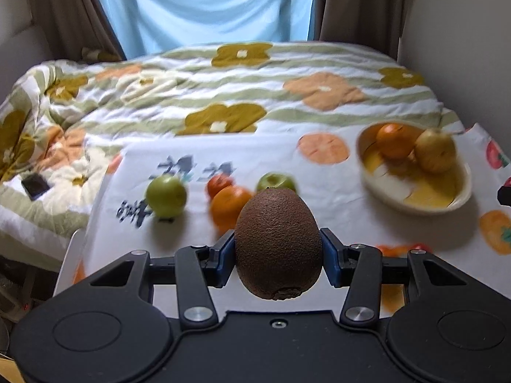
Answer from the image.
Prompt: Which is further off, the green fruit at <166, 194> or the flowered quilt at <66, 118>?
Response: the flowered quilt

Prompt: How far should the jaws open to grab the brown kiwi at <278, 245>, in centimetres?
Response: 4.1cm

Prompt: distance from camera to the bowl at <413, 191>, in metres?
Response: 0.365m

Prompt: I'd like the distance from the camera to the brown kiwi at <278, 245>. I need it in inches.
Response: 4.7in

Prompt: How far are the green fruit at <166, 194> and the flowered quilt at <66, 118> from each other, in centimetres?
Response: 88.8cm

